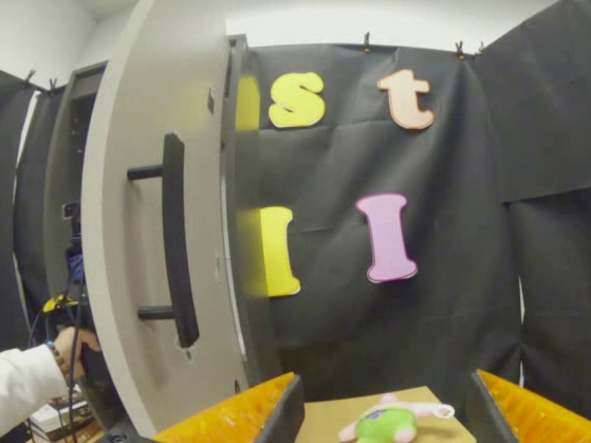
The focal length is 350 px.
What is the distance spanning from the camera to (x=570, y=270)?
0.68 metres

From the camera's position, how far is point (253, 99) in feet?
2.34

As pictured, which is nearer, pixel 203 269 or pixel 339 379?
pixel 203 269

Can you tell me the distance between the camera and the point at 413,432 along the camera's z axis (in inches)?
20.67

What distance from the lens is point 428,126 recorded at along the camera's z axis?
103.2 centimetres

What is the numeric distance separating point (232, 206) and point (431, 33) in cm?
119.2

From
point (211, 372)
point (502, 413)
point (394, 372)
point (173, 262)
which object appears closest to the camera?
point (502, 413)

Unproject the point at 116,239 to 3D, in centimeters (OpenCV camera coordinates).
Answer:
(-10.4, 0.9, 17.7)

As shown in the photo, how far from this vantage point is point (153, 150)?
9.57 inches

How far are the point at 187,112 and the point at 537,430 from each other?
0.39 m

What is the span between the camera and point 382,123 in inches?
41.77

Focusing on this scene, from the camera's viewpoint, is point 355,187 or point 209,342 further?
point 355,187

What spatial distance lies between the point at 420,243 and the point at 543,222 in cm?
38.7

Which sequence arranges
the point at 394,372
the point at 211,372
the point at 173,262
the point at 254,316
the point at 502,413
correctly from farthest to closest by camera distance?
the point at 394,372, the point at 254,316, the point at 211,372, the point at 173,262, the point at 502,413

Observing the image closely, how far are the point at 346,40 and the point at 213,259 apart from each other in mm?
1148

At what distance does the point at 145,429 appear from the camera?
15.7 cm

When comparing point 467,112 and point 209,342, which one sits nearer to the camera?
point 209,342

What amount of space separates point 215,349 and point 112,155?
10.68 inches

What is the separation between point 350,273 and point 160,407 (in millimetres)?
874

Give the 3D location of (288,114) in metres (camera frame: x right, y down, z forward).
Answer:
(-0.041, -0.411, 1.123)

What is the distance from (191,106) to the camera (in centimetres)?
35.2

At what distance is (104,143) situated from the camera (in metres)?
0.16

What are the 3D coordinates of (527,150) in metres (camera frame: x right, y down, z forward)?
(0.660, -0.257, 0.815)
